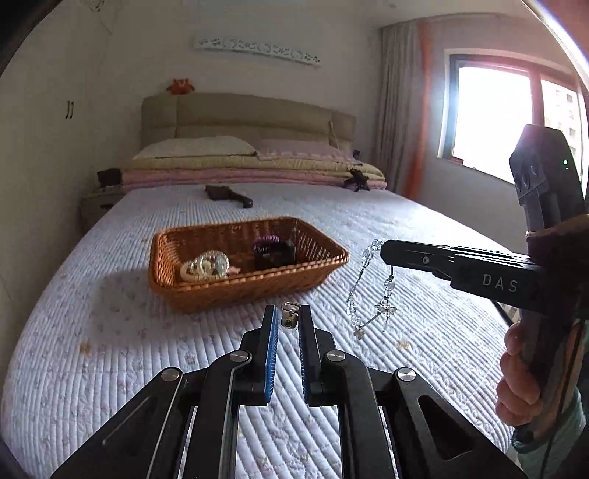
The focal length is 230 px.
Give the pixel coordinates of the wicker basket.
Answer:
(184, 291)

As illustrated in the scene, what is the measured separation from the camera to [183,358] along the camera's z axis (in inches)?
8.45

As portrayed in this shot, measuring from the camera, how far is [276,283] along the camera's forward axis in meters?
0.304

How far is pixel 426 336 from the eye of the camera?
0.905 feet

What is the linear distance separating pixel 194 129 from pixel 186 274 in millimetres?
1548

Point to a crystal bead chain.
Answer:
(372, 291)

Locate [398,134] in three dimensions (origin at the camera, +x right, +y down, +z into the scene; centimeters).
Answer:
(109.6, -119.4, 189.0)

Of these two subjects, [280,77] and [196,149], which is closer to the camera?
[196,149]

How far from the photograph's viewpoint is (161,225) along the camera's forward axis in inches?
21.05

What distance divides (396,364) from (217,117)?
1.808 m

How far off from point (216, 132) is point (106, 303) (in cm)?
160.0

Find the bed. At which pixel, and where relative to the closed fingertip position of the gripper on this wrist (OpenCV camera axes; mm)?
[110, 313], offset (-254, 52, 111)

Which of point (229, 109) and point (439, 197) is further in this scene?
point (439, 197)

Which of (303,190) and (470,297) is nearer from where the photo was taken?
(470,297)

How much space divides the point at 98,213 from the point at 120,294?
1.500 meters

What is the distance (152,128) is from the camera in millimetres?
1279

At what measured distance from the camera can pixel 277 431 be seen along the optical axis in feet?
0.515

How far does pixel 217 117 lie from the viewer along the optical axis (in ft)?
4.741

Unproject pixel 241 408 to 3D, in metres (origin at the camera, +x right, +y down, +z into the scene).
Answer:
(-0.046, 0.147, 0.174)

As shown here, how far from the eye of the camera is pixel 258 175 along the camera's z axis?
3.939 ft

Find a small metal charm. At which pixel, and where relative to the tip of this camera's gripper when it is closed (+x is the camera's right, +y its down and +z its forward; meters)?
[290, 316], offset (0.000, 0.001, -0.007)
